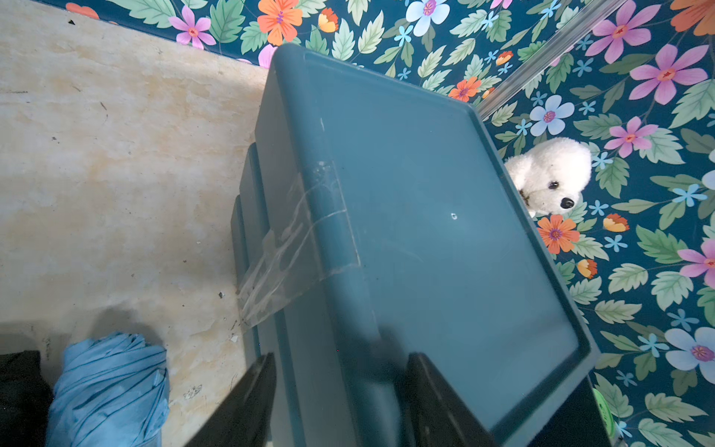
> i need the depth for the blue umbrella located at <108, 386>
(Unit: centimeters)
17.4 centimeters
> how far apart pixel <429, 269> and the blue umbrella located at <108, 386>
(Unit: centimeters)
23.1 centimeters
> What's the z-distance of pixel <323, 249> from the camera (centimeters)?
9.9 centimeters
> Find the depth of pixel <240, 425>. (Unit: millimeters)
66 millimeters
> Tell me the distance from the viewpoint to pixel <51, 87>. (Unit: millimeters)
276 millimeters
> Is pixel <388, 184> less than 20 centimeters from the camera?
yes
